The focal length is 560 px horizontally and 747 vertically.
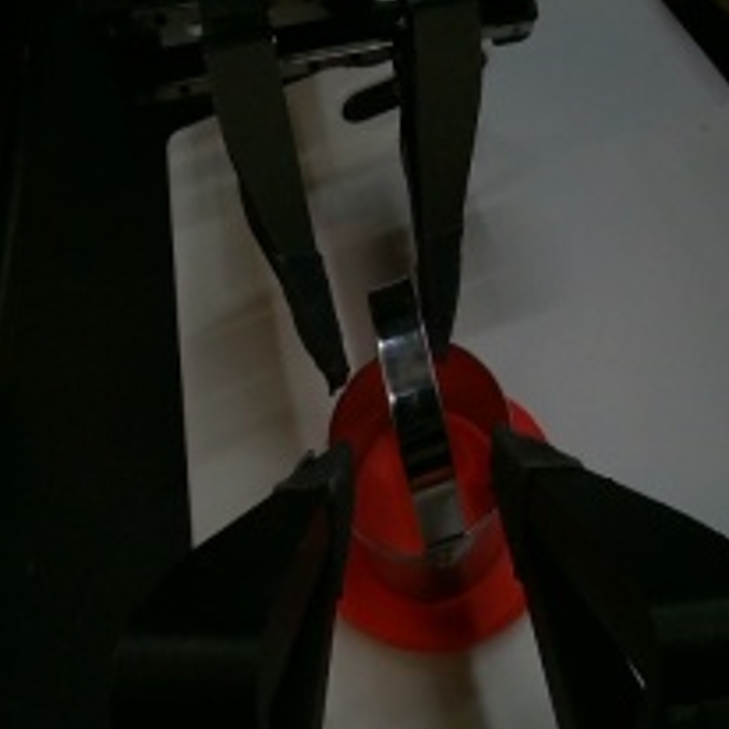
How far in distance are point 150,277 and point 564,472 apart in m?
0.22

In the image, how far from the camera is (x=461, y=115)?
0.550 feet

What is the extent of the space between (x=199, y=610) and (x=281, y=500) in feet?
0.11

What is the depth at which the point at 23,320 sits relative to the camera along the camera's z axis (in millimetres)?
272

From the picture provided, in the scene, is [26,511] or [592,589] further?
[26,511]

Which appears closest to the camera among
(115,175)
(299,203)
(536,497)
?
(536,497)

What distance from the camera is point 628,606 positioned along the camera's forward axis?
0.07m

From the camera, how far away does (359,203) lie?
0.26 meters

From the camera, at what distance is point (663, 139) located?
245mm

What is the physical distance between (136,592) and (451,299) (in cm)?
13.5

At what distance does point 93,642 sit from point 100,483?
0.05 meters

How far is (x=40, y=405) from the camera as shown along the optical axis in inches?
9.70

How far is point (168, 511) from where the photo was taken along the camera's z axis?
21.0cm

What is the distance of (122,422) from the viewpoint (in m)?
0.23

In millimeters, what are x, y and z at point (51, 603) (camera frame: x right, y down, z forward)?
(-115, 66, 204)

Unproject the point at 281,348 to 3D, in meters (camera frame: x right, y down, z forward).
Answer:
(-0.034, -0.005, 0.232)

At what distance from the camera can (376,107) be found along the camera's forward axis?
11.50 inches

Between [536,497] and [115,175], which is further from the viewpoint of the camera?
[115,175]

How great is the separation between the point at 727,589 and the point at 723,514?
121 millimetres

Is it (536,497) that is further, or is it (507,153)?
(507,153)

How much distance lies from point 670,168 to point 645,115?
2.8cm

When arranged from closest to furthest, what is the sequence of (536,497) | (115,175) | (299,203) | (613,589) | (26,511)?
(613,589), (536,497), (299,203), (26,511), (115,175)

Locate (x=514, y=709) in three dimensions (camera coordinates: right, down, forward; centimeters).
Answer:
(4.4, 7.6, 15.6)
